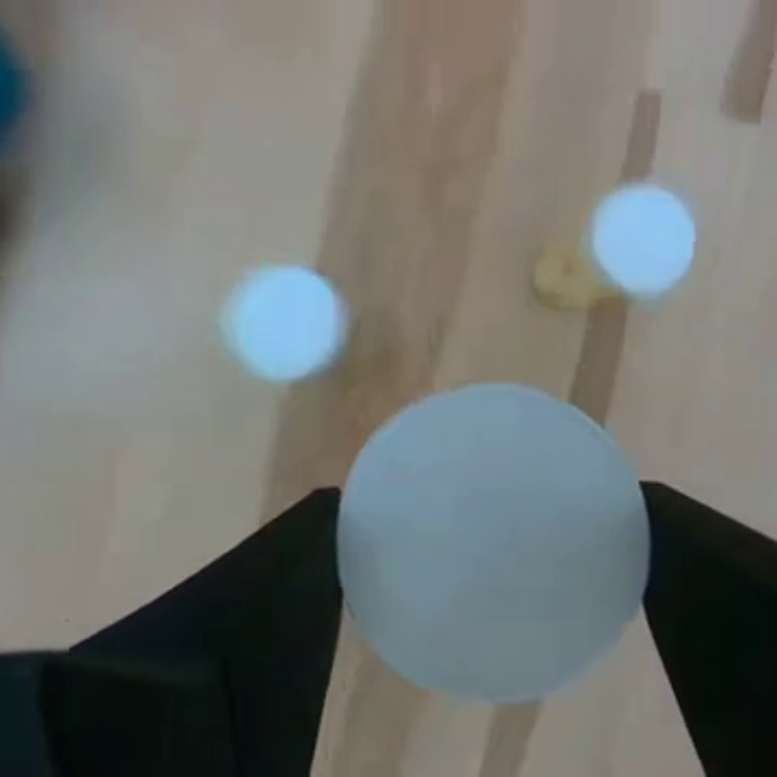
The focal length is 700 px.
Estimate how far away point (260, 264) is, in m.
0.22
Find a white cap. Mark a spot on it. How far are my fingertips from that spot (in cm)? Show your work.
Where the fingertips would meet: pixel (485, 518), depth ≈ 11.0 cm
White cap: pixel (495, 538), depth ≈ 9.5 cm
Forward = object depth - fingertip depth = 9.5 - 11.0 = -1.5 cm
Right of the fingertips ≈ 0.0 cm
Down from the fingertips ≈ 0.0 cm
Total distance = √(forward² + right² + down²) = √((-1.5)² + 0.0² + 0.0²) = 1.5 cm
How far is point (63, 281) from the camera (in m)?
0.21
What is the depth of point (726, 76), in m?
0.23
